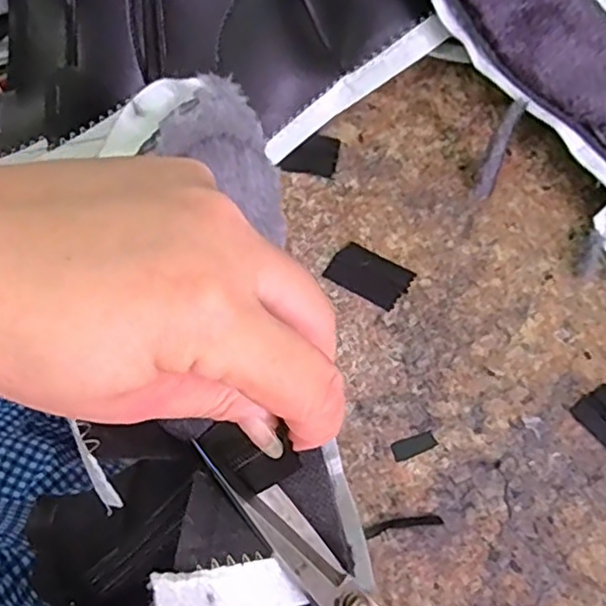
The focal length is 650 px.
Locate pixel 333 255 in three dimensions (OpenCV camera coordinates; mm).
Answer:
(17, -27, 396)

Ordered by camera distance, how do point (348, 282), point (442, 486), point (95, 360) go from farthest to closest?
1. point (348, 282)
2. point (442, 486)
3. point (95, 360)

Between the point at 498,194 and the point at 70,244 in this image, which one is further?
the point at 498,194

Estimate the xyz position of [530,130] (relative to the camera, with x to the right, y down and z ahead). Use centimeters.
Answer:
(13.7, -10.3, 43.8)

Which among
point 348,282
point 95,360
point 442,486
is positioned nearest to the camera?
point 95,360

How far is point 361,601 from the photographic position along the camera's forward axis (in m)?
0.208

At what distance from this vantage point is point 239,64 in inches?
15.73

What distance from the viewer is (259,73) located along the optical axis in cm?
40.4

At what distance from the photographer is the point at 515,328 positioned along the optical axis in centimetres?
39.1

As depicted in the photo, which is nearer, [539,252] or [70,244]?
[70,244]

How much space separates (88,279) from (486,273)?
30.3cm

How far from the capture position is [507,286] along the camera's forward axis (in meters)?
0.399

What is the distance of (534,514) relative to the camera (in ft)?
1.161

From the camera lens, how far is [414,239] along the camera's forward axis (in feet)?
1.327

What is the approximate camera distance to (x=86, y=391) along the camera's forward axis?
0.474 ft

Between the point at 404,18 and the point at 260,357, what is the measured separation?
0.317 m

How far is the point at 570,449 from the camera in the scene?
36.8cm

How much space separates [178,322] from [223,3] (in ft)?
0.981

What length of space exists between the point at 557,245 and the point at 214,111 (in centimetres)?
25.4

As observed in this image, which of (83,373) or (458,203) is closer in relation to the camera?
(83,373)

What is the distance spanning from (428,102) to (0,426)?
33.7cm

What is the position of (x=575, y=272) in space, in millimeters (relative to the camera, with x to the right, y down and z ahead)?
(155, -15, 404)

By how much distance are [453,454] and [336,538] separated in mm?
142
